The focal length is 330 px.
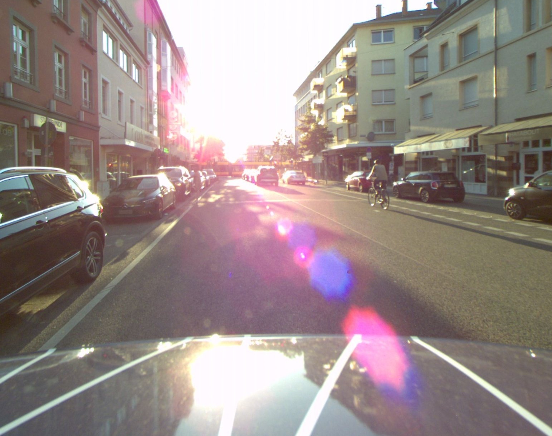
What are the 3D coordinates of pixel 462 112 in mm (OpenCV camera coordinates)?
(10576, -6135, 19030)

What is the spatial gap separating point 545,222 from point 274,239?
7880mm

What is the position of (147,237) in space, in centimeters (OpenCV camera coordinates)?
(-335, 48, 828)

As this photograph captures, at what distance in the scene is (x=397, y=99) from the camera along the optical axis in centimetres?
3274

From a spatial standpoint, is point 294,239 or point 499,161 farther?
point 499,161

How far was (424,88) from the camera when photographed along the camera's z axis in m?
22.3

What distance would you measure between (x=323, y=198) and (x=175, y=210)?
25.9 ft

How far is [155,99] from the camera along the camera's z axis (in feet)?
82.7

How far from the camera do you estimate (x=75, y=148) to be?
48.3 ft

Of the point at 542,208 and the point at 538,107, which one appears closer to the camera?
the point at 542,208

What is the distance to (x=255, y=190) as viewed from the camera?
22.9 metres

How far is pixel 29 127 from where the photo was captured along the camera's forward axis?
9.67m

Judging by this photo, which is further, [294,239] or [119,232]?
[119,232]

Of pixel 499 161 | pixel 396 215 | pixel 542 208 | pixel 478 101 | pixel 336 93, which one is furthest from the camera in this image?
pixel 336 93

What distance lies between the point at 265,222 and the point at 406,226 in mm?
3961

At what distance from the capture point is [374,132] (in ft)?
110

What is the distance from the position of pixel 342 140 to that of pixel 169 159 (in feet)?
67.5

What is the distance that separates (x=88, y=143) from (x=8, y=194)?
1419 cm

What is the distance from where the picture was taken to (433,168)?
23.2m

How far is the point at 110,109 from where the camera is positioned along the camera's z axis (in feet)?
54.5

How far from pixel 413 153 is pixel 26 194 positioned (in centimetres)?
2462

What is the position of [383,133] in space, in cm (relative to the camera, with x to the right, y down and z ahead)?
(1074, -865, 3339)

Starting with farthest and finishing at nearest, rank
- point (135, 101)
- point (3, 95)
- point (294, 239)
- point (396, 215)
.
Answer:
point (135, 101) > point (396, 215) > point (3, 95) > point (294, 239)
